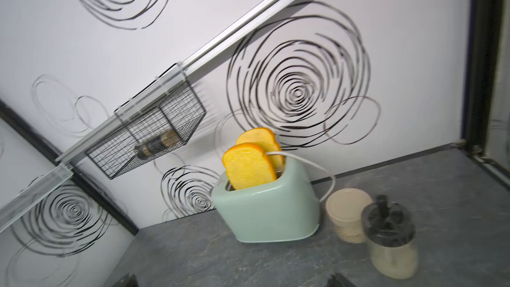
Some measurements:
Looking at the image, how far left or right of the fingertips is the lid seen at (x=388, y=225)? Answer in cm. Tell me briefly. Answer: Should be 21 cm right.
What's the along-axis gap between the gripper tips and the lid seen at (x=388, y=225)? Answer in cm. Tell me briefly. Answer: 15 cm more.
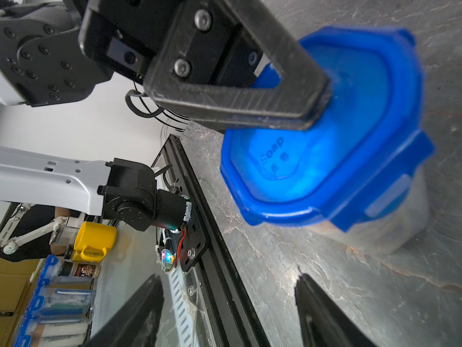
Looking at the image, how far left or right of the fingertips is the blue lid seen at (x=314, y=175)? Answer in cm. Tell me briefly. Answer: Should be 3 cm right.
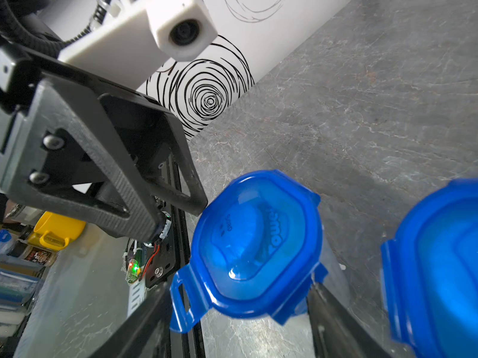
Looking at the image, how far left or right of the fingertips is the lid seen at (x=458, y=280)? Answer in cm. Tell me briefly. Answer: Should be 7 cm right.
